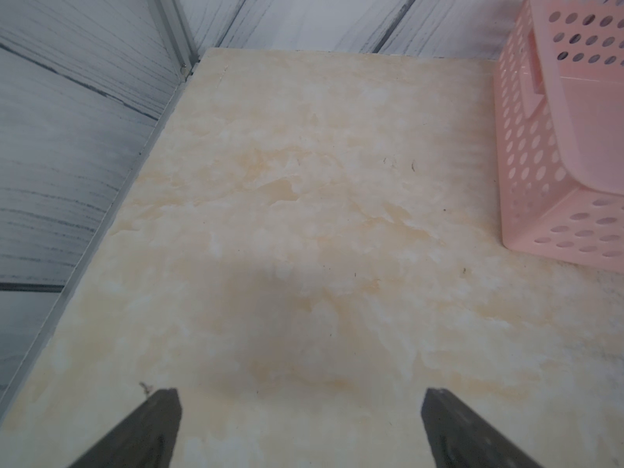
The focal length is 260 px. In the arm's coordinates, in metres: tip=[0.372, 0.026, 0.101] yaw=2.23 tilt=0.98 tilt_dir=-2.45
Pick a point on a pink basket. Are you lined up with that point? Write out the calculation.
Pink basket: at (575, 238)
Spot straight below the gripper: (295, 394)
Offset right in the picture ≈ 0.192 m
Offset up in the picture ≈ 0.086 m
Picture right, in the arm's axes = (cos(yaw), sin(yaw)) = (cos(2.23), sin(2.23)) = (-0.612, 0.790)
Picture up, in the arm's axes = (-sin(yaw), cos(yaw)) = (-0.790, -0.612)
Move = offset right · picture right + offset up · picture up = 0.192 · (-0.612, 0.790) + 0.086 · (-0.790, -0.612) = (-0.185, 0.099) m
Target = tip + move = (0.372, 0.026) + (-0.185, 0.099) = (0.187, 0.125) m
Length of the move = √((-0.185)² + 0.099²) = 0.210 m
Lined up (within 0.02 m)? 0.210 ≥ 0.02, so no
